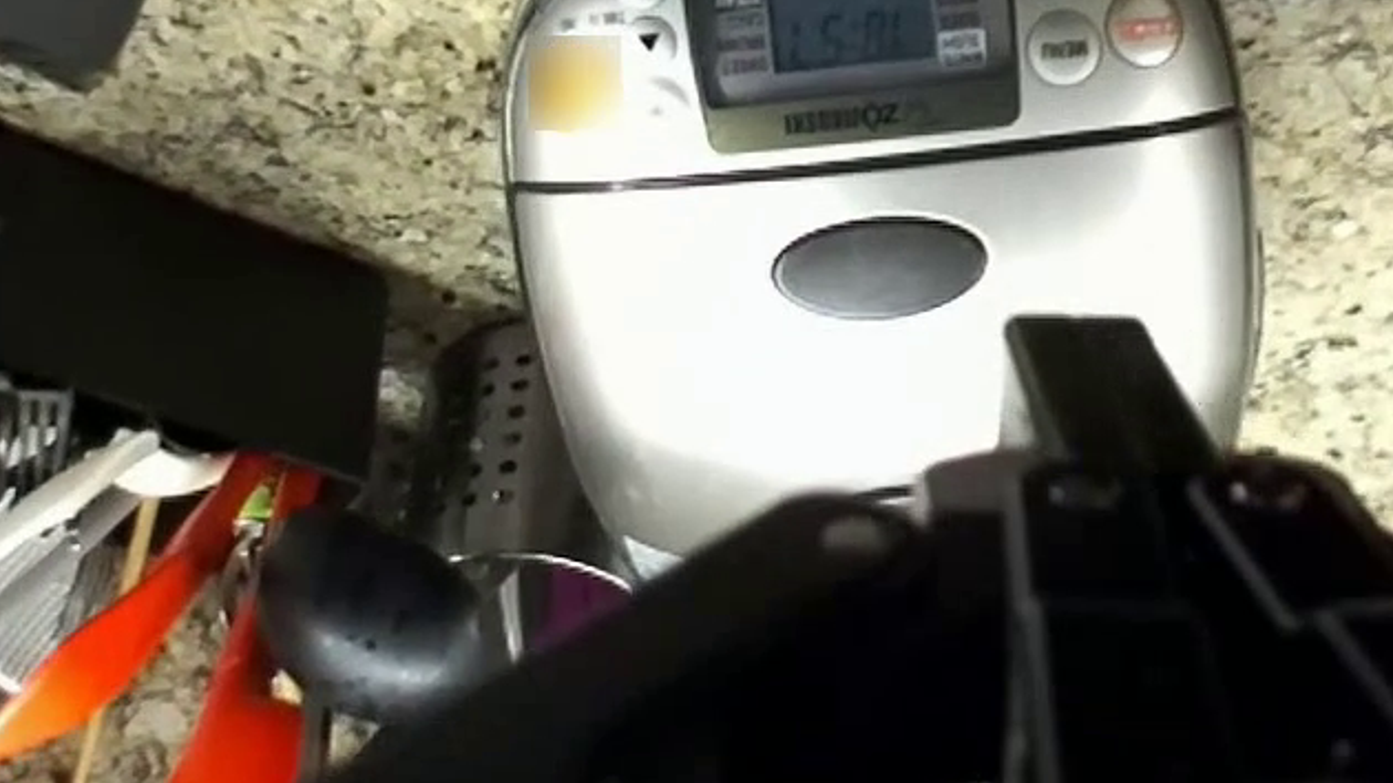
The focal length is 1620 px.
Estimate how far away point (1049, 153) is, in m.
0.430
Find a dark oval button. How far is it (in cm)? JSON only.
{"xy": [887, 268], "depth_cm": 44.6}
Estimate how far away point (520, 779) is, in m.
0.094
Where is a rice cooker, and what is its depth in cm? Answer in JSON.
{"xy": [878, 129], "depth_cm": 42.5}
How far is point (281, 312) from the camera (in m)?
0.666
